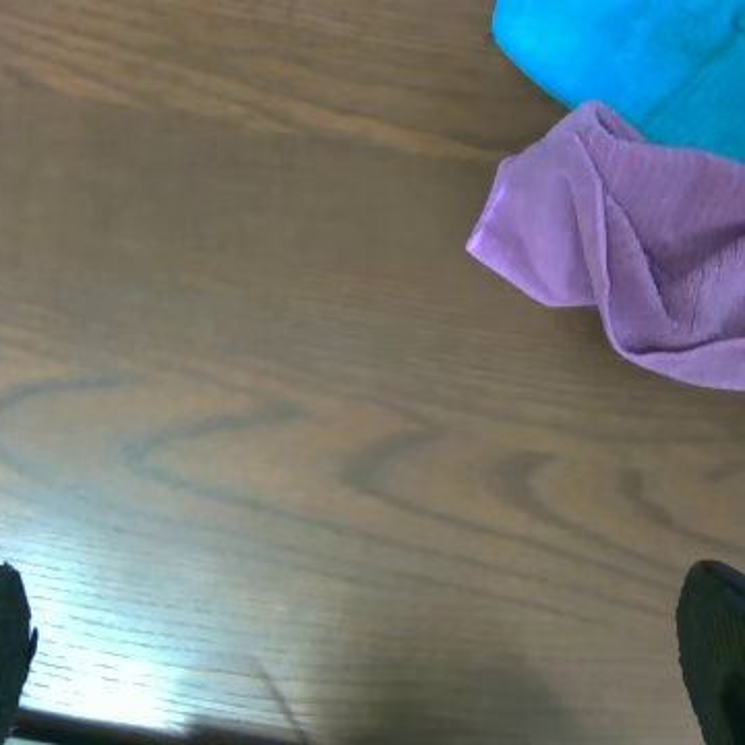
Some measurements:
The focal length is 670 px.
Q1. Compute the lateral displacement of the cloth at column 719, row 255 from the center of the fingertips. Measure in centimetres. Reply in plain English.
A1. The left/right displacement of the cloth at column 719, row 255 relative to the tool tip is 22.3 centimetres right.

Q2. What is the projected distance from the fingertips to the cloth at column 719, row 255 along the approach direction in centimetres? Reply in plain English.
A2. Along the gripper's pointing direction, the cloth at column 719, row 255 lies ahead of the fingertips by 32.4 centimetres.

